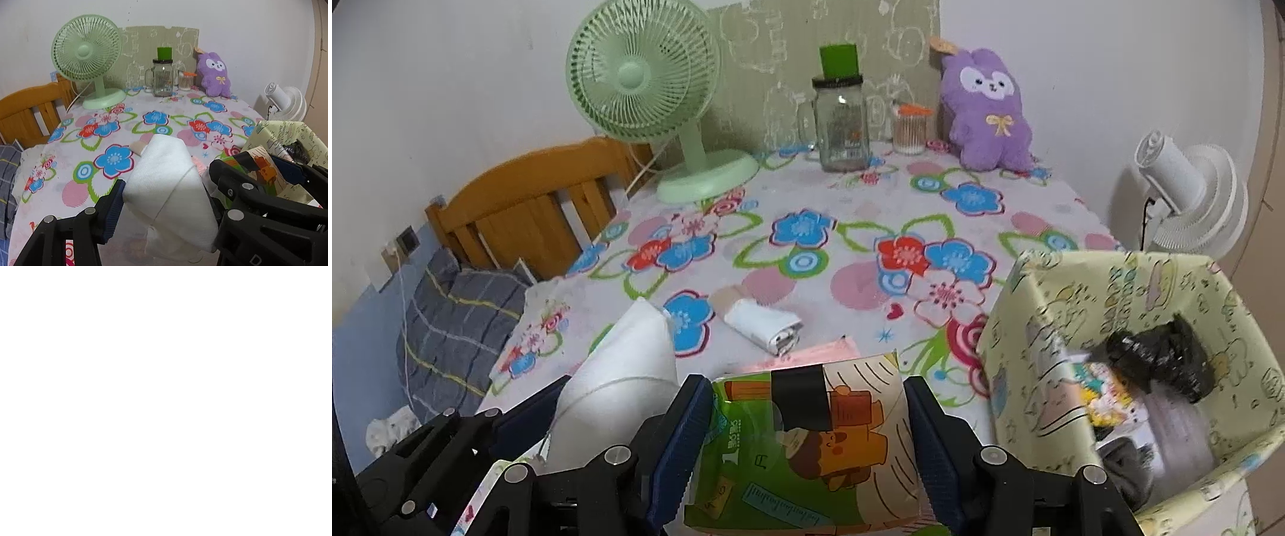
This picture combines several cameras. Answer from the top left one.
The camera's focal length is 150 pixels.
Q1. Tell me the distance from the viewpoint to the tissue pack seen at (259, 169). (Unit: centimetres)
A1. approx. 10.9 centimetres

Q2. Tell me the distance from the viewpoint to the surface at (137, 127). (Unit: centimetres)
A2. approx. 37.3 centimetres

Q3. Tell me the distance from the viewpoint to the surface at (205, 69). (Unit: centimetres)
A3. approx. 55.4 centimetres

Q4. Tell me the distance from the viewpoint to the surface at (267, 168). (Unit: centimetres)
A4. approx. 10.8 centimetres

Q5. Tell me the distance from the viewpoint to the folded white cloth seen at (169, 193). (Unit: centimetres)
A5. approx. 8.1 centimetres

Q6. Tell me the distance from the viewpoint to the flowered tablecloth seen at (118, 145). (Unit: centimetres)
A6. approx. 31.8 centimetres

